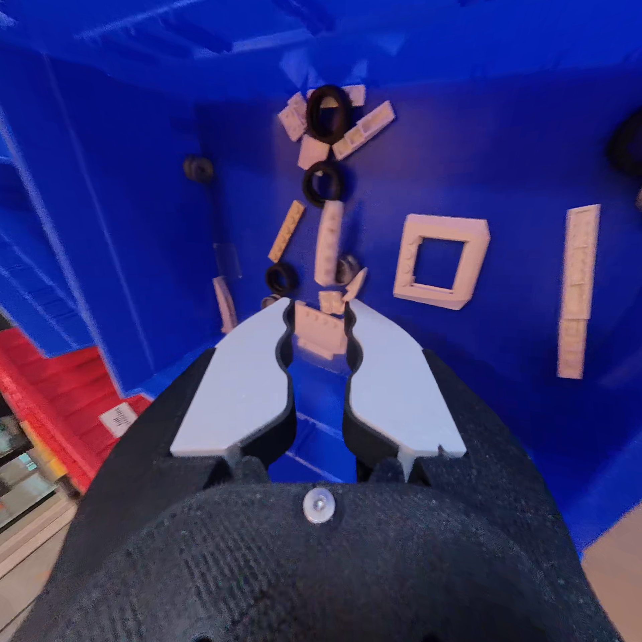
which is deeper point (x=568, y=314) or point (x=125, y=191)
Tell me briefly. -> Point (x=125, y=191) is deeper.
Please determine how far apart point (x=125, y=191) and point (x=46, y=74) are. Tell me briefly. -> That's roughly 5.6 centimeters.
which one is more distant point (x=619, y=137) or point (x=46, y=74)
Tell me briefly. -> Point (x=46, y=74) is deeper.
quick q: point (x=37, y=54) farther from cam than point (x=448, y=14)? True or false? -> True.
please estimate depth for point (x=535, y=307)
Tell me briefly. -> 13.5 centimeters.
